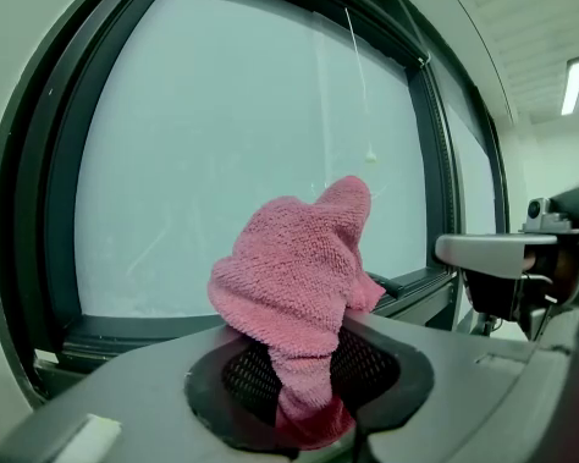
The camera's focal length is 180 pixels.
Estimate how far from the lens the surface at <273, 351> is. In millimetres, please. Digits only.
68
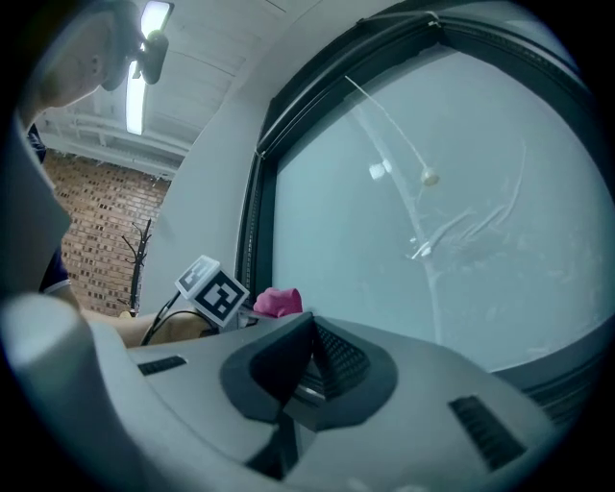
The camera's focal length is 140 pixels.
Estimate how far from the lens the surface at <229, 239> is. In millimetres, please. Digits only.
456
